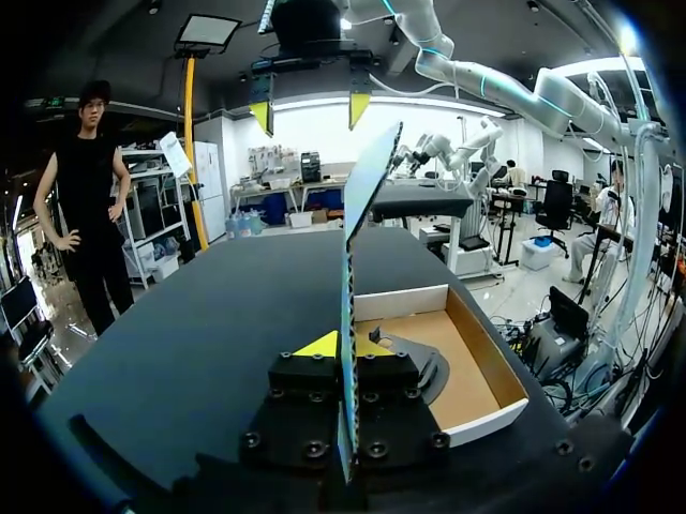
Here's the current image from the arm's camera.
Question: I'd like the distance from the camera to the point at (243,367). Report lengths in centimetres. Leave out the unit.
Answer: 21.3

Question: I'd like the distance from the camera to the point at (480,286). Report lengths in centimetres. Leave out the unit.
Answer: 169.1

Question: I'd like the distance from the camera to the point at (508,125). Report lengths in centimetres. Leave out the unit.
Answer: 422.4

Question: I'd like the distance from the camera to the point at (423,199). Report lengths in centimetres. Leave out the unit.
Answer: 132.9

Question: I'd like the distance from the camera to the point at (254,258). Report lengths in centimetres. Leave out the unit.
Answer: 54.5

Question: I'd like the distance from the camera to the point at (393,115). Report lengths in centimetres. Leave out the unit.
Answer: 428.3

